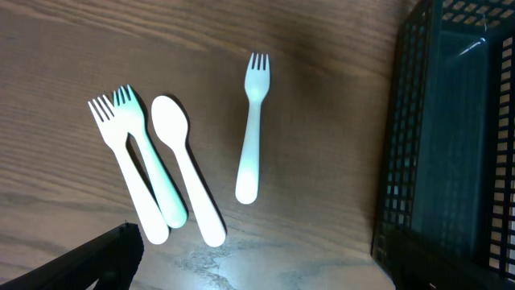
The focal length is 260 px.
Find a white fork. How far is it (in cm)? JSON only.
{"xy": [258, 69], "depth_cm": 28.0}
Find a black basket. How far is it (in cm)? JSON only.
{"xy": [446, 200], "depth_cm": 26.7}
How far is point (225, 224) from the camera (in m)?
0.263
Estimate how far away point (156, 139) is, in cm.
27.2
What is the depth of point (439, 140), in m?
0.274
